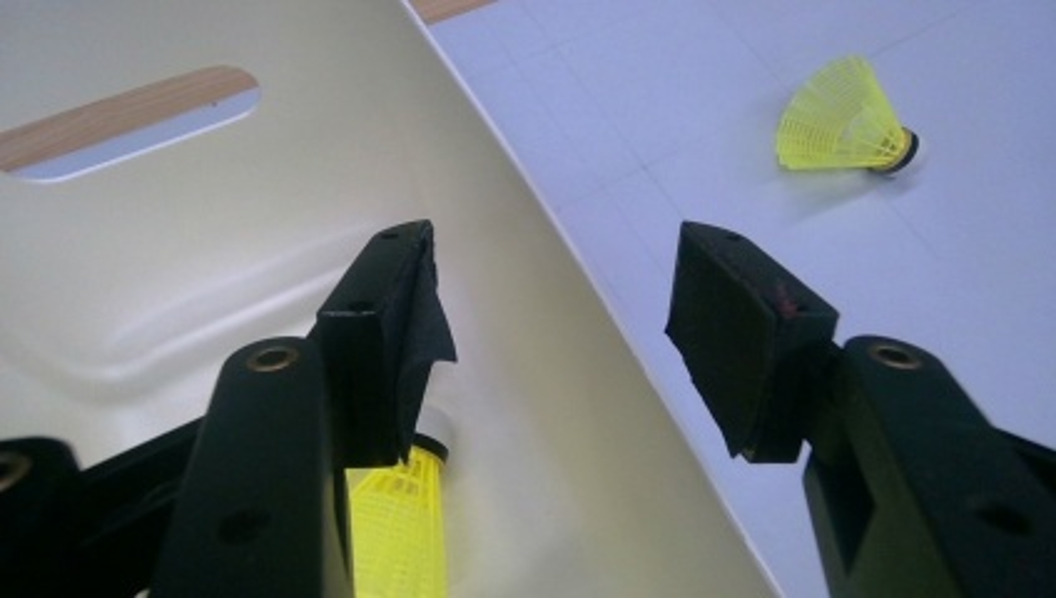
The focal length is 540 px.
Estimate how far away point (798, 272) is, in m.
0.303
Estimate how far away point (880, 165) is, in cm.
31.4
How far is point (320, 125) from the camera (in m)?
0.221
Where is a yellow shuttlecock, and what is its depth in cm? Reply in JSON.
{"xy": [840, 130], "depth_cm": 30.9}
